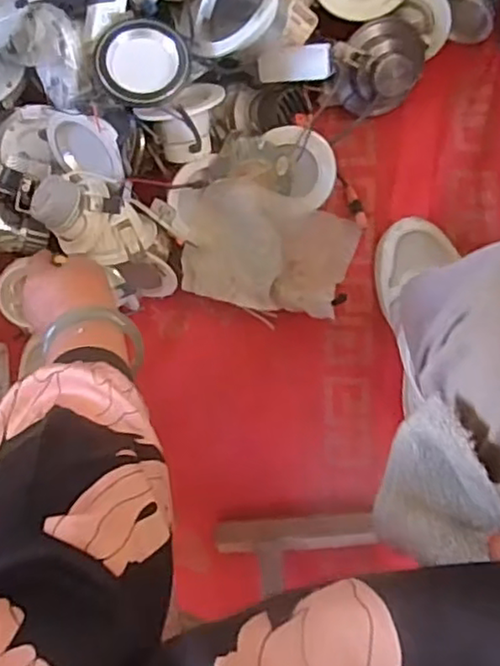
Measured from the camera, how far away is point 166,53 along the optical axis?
0.62 metres

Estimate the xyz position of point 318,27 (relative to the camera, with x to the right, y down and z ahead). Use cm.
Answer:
(7.3, -33.6, 72.3)

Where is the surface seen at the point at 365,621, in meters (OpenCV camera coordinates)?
(0.037, 0.096, 0.233)

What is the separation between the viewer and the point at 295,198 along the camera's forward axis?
72.3cm

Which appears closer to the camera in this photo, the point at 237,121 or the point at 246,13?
the point at 246,13

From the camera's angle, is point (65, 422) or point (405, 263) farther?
point (405, 263)

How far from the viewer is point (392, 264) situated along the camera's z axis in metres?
0.74

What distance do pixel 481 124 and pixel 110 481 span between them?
0.63 metres

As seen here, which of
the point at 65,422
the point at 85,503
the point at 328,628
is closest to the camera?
the point at 328,628

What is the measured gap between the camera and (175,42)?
62.4 cm

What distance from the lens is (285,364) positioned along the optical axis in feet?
2.51

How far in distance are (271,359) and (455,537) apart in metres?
0.44

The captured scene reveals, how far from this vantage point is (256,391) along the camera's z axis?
76.9 cm

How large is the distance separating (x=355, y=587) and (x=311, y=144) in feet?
1.83

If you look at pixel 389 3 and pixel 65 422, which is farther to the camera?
pixel 389 3

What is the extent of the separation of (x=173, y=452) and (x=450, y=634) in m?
0.57

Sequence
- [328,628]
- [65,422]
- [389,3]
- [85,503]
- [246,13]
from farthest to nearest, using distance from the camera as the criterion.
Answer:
[389,3] > [246,13] > [65,422] > [85,503] > [328,628]

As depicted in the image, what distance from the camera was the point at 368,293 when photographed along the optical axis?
2.525 ft

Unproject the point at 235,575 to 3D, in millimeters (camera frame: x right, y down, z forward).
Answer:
(-19, 268, 752)

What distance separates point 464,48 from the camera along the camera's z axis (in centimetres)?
75.8

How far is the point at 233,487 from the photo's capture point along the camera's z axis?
0.77 m

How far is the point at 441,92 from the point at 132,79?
1.167 ft

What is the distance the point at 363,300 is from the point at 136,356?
1.151 feet
